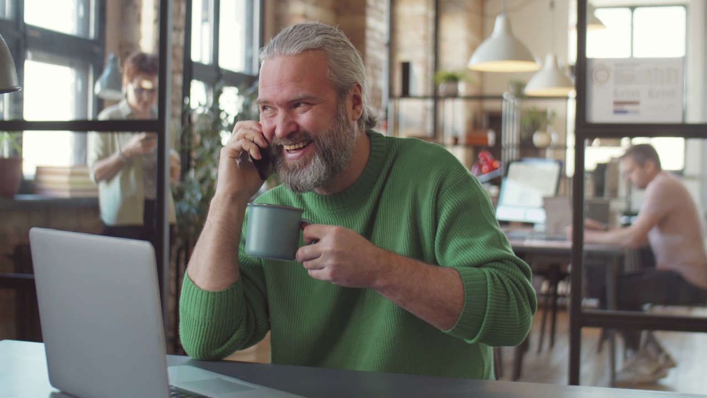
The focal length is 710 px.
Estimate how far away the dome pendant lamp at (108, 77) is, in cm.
224.4
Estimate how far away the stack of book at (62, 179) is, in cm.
229.7
